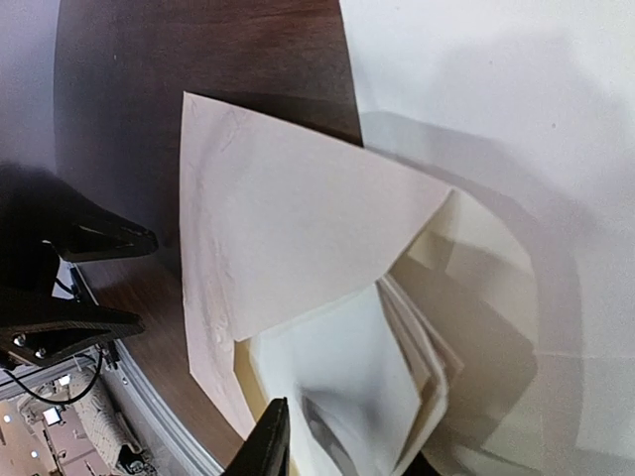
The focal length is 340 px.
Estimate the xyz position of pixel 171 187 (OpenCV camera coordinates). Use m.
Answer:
(-0.069, -0.022, 0.142)

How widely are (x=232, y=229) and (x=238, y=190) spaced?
0.01 m

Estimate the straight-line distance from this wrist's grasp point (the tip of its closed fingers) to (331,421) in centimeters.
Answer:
0.3

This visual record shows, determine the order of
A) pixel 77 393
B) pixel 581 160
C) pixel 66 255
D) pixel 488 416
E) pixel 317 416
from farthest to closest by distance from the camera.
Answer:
pixel 77 393
pixel 66 255
pixel 317 416
pixel 488 416
pixel 581 160

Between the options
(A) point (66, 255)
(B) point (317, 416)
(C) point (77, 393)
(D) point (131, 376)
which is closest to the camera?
(B) point (317, 416)

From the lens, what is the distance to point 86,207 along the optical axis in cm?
13.7

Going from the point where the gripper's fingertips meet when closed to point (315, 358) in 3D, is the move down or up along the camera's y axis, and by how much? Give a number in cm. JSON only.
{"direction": "up", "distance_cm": 1.9}

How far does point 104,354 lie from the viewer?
0.36 meters

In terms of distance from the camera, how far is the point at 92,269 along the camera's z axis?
1.079 feet

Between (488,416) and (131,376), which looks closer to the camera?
(488,416)

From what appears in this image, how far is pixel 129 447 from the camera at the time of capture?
1.826ft

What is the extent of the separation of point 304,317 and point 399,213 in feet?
0.14

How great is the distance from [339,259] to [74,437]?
164.24 inches

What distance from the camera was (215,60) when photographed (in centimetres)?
10.3

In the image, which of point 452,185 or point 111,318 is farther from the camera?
point 111,318

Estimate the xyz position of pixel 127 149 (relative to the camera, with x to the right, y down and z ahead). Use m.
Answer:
(-0.115, -0.051, 0.172)

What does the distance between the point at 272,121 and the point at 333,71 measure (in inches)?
0.92

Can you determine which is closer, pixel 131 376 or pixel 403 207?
pixel 403 207

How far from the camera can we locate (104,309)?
123 millimetres

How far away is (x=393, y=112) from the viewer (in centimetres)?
6.9

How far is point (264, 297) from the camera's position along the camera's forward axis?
0.10 metres

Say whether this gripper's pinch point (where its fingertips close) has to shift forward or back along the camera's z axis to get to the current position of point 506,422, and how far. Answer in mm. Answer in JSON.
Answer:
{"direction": "back", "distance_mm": 26}

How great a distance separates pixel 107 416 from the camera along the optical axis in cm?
53.8

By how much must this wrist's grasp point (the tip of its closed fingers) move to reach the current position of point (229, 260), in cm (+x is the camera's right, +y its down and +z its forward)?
(-3.4, -4.6, 2.1)

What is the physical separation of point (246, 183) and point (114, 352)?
0.39 meters

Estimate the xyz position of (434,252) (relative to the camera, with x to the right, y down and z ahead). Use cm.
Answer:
(2.4, 0.4, 7.1)
